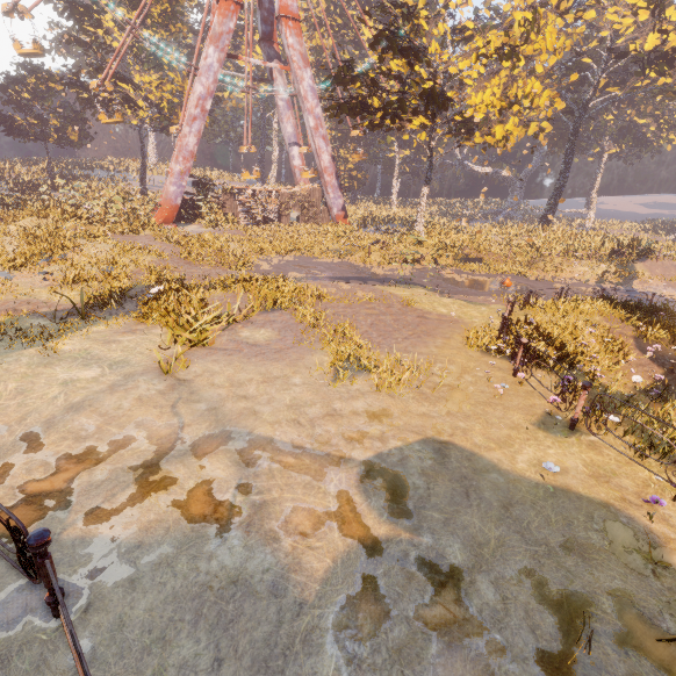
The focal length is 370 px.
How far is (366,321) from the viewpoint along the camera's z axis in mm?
11360

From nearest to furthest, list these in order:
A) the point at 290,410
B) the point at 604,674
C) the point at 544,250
the point at 604,674 < the point at 290,410 < the point at 544,250

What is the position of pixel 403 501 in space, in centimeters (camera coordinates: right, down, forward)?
(88, 218, 501)

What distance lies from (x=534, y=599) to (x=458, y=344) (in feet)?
22.7

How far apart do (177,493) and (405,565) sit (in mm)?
2978

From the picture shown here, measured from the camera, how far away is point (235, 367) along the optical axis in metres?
8.00

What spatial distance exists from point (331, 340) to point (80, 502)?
5.52 metres

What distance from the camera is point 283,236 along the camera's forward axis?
27.6m

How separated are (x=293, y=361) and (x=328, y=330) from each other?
217 centimetres

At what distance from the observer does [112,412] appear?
6258 mm

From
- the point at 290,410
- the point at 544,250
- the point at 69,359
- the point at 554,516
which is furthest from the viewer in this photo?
the point at 544,250

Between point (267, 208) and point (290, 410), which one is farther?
point (267, 208)

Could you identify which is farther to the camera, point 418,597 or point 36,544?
point 418,597

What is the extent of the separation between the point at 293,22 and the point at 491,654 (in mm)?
35922

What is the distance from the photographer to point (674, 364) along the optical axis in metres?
9.87

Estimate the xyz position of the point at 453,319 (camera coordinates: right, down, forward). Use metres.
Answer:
(3.82, -0.60, 12.16)

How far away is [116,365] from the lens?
7.62 meters

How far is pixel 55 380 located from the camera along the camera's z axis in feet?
22.8

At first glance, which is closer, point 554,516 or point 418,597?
point 418,597

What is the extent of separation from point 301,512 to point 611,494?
14.6ft

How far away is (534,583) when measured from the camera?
4.07 metres

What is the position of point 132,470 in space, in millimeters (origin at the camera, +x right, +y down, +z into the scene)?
(-2826, 1833, 5228)

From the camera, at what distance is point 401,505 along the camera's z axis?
4.93 metres
